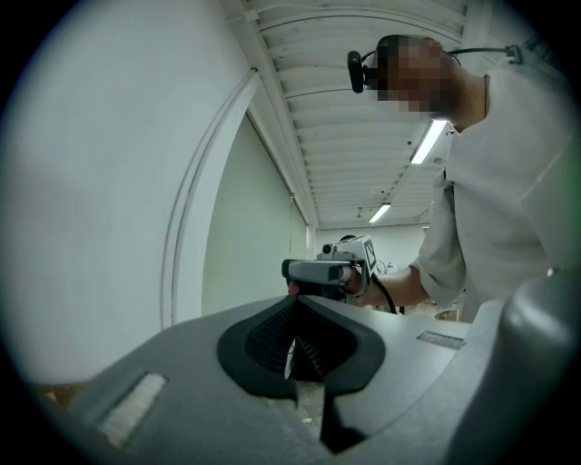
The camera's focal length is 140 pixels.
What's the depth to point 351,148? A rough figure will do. 1.8 m
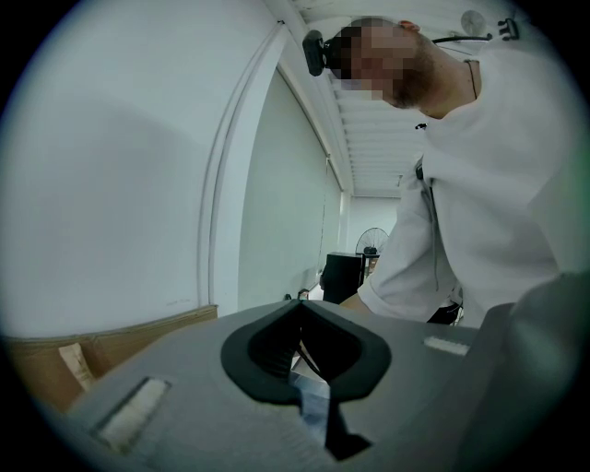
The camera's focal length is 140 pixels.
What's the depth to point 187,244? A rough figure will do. 0.3 m
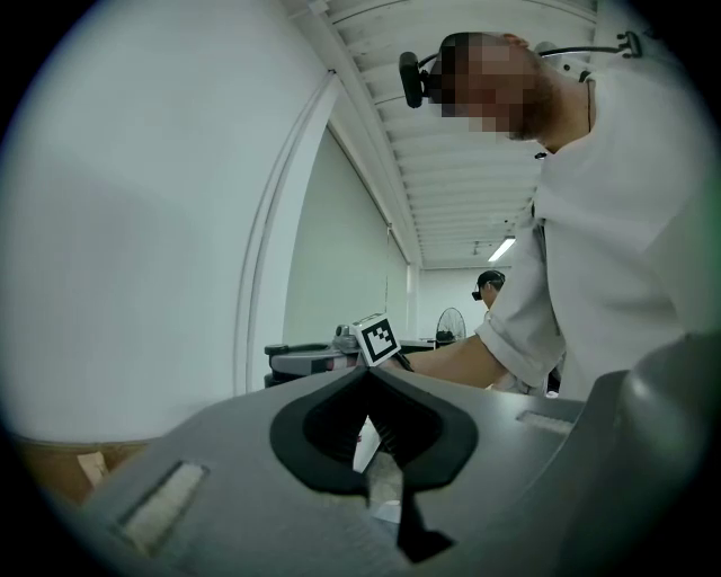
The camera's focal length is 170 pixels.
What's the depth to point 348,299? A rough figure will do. 1.3 m
